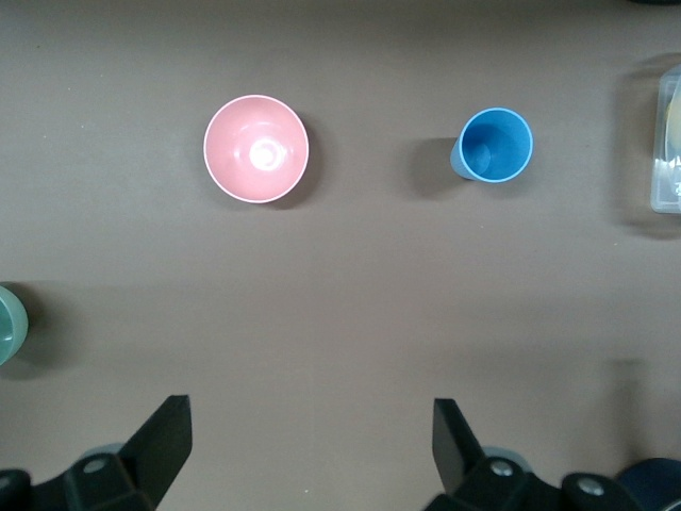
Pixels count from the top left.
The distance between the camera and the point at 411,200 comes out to 22.7 inches.
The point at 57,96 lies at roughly 23.0 inches from the camera.
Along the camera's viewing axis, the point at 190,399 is 24.3 inches out.
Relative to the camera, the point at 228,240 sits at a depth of 23.3 inches.
